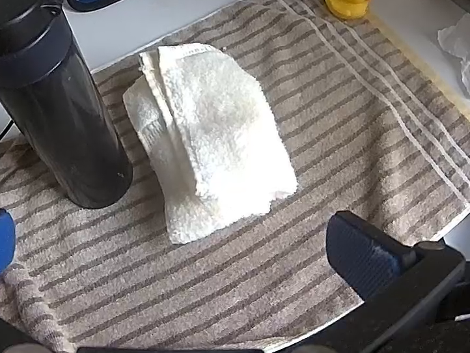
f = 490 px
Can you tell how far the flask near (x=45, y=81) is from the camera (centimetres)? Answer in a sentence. From the lens, the flask near (x=45, y=81) is about 27.8 centimetres away.
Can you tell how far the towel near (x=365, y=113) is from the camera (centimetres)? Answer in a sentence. From the lens, the towel near (x=365, y=113) is about 41.5 centimetres away.
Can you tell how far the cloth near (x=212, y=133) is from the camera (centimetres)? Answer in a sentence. From the lens, the cloth near (x=212, y=133) is about 37.5 centimetres away.
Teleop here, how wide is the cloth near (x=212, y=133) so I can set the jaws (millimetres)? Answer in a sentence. To fit around the cloth near (x=212, y=133), the fingers should spread 109 millimetres.
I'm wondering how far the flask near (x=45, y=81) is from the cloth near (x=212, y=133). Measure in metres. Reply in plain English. Straight-line distance, the cloth near (x=212, y=133) to the flask near (x=45, y=81): 0.147 metres.
